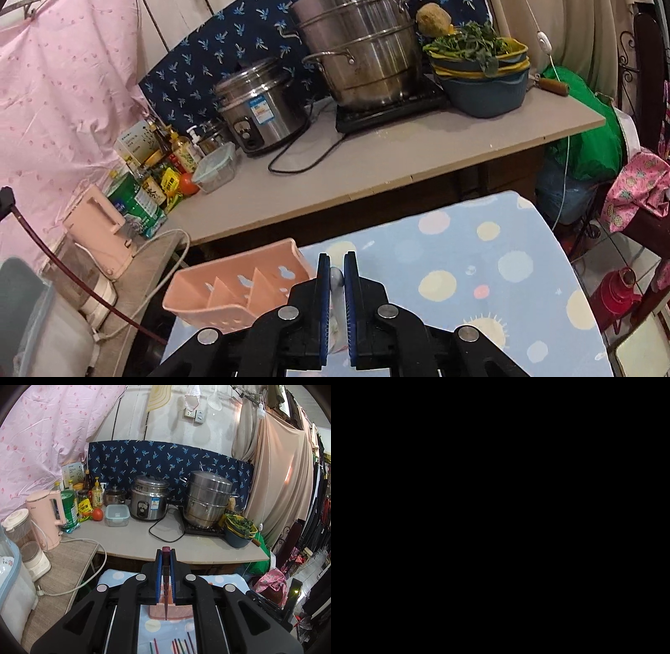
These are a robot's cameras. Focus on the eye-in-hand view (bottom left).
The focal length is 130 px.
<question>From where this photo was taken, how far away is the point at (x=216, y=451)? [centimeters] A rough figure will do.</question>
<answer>97</answer>
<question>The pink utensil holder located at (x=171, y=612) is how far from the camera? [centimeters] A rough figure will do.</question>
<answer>29</answer>
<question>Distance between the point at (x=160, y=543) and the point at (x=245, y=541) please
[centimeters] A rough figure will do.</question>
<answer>51</answer>
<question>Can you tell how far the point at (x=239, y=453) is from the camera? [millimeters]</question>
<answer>908</answer>
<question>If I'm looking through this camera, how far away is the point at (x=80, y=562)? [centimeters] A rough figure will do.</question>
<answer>39</answer>
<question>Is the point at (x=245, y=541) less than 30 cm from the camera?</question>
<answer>no</answer>
